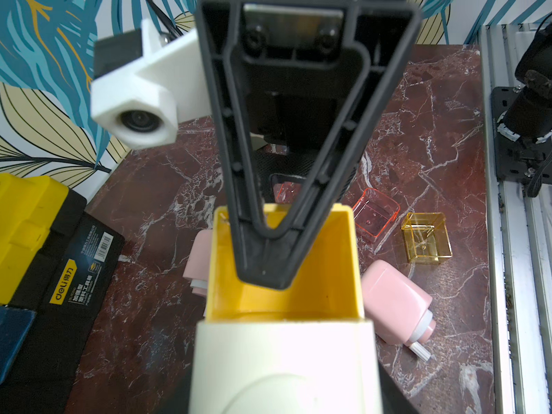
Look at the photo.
Guess how far pixel 200,164 is from the lens. Use inches. Reply in plain English.
Approximately 19.3 in.
Tell me by how much pixel 546,262 is farther from the camera than pixel 128,78. Use inches. Reply in plain English.
Looks like 6.8 in.
How far off is pixel 506,130 from whoever took this picture (inches)? Reply in plain English.
Roughly 14.2 in from the viewpoint.
